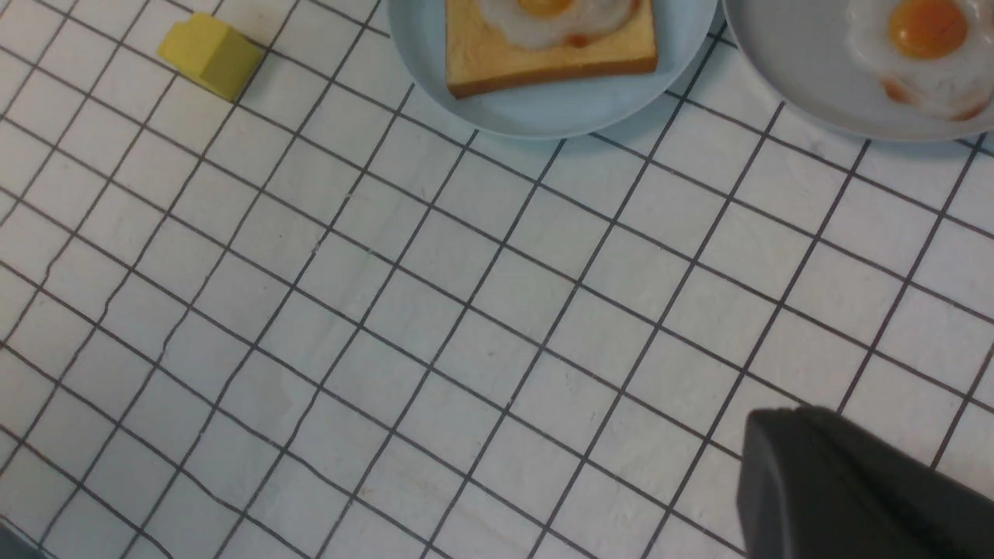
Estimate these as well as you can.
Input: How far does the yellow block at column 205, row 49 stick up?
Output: 1.4 inches
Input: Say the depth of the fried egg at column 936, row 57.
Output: 14.5 inches
